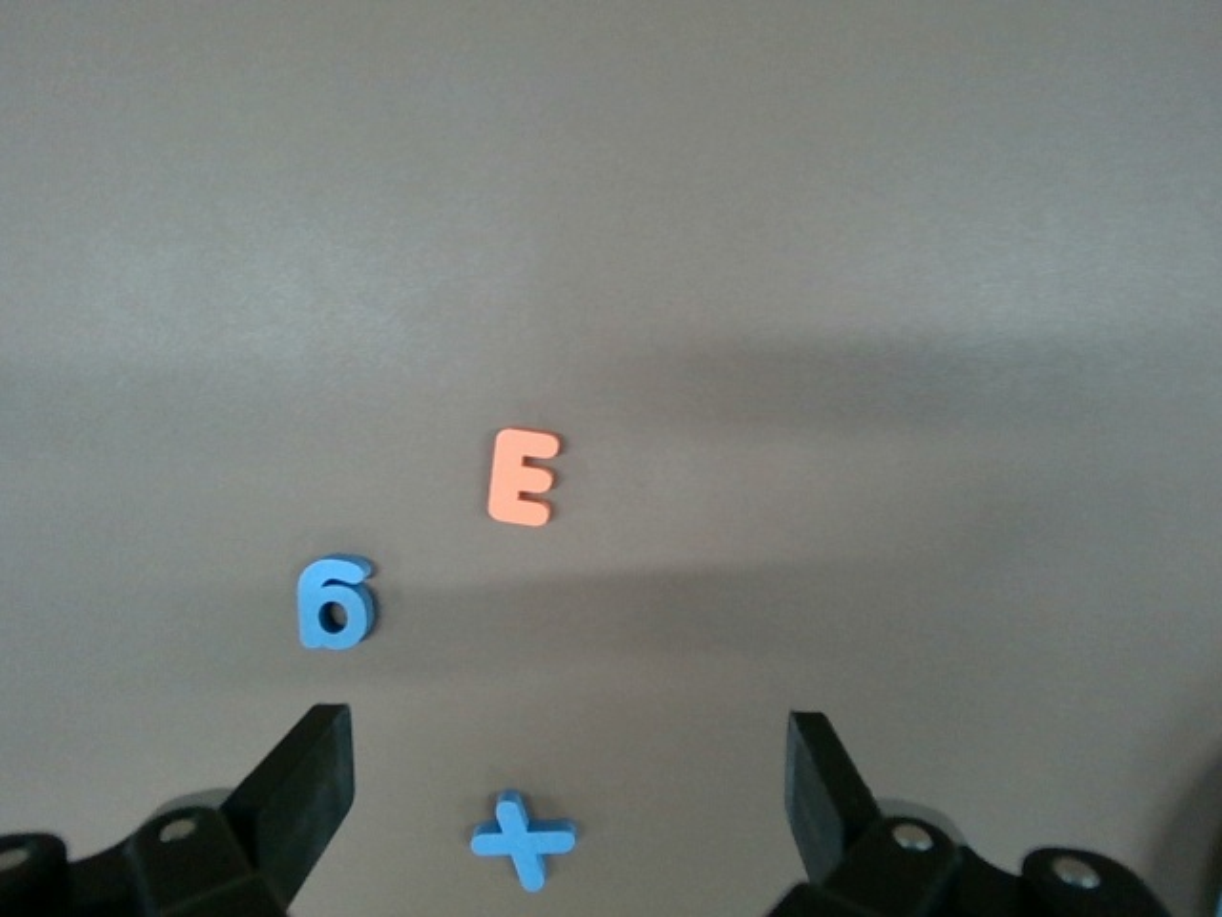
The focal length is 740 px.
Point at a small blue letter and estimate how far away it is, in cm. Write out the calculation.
Location: (333, 581)
Endpoints: (337, 554), (337, 648)
Apparent size = 648 - 554 = 94 px
Real size ≈ 3.3 cm
Distance = focal length × real size / apparent size = 740 × 3.3 / 94 = 26.0 cm
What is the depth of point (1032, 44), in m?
0.234
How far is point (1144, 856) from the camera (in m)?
0.284
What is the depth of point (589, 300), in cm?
24.6
